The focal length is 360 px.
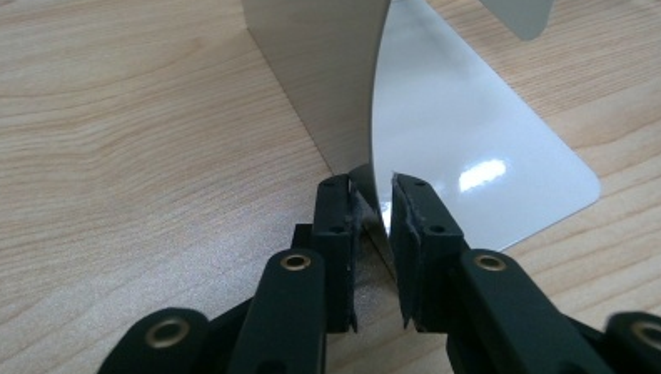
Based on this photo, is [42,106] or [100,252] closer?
[100,252]

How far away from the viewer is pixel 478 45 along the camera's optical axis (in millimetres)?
163

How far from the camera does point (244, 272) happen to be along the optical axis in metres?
0.106

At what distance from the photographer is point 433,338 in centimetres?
9.8

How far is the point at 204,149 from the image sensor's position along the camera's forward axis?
12.9 cm

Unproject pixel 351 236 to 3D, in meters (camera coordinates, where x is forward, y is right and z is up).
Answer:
(0.075, 0.004, -0.010)

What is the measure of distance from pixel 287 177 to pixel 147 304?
0.183 ft

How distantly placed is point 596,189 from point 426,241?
93mm

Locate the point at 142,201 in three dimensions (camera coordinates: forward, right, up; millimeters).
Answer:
(118, -61, -5)

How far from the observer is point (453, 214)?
0.341 feet

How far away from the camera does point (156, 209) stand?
0.381 ft

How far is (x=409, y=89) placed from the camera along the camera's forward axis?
0.147 metres

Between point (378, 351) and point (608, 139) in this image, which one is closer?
point (378, 351)

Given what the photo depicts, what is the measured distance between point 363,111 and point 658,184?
4.77 inches

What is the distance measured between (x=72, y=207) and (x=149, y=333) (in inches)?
3.24

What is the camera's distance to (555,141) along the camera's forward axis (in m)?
0.135

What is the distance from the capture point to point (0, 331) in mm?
96

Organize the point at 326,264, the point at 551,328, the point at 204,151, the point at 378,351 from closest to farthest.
the point at 551,328 < the point at 326,264 < the point at 378,351 < the point at 204,151

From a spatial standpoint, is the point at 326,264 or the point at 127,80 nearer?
the point at 326,264

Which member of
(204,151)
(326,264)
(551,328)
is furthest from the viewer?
(204,151)

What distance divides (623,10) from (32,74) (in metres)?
0.275

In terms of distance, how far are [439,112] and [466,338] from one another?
0.315 feet

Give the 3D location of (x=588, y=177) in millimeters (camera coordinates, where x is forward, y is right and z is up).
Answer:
(127, 92, 3)
